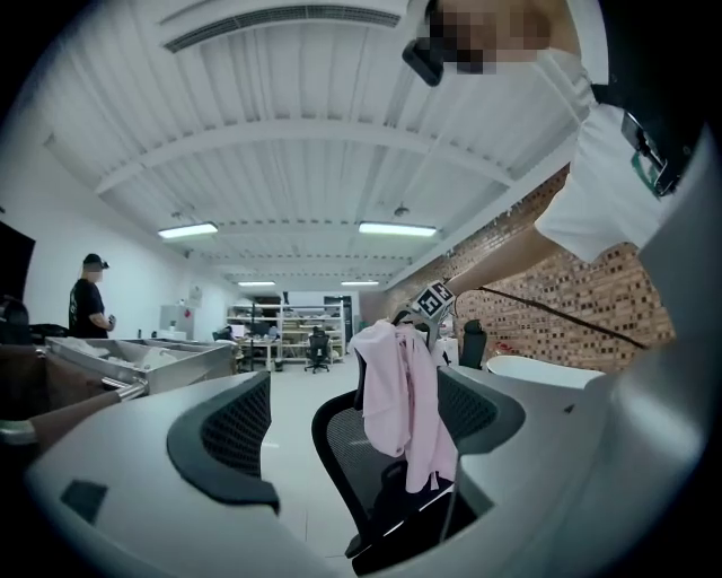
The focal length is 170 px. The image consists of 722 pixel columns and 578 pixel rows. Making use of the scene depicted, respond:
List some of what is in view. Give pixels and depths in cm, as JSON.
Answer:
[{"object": "garment", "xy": [401, 395], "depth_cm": 32.4}]

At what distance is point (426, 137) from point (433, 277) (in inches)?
107.13

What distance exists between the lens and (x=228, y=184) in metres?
1.714

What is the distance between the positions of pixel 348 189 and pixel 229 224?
2.223 m

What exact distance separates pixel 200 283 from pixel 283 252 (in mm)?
2437

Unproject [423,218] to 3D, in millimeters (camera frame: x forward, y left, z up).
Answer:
(2784, -1168, 1194)

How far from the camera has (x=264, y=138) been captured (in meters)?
1.105

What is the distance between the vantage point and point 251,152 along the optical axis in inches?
53.80

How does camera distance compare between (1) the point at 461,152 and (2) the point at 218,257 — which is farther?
(2) the point at 218,257

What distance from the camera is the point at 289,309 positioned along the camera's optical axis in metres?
5.108

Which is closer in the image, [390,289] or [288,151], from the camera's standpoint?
[288,151]

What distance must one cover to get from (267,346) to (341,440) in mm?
4819

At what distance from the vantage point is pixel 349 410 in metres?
0.341

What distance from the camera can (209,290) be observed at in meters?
3.879

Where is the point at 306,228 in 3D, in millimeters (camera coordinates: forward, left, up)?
(2831, 892, 1004)

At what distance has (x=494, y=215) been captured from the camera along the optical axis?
1909 mm

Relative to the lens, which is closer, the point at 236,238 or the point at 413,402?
the point at 413,402

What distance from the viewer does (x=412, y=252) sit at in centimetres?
425.2
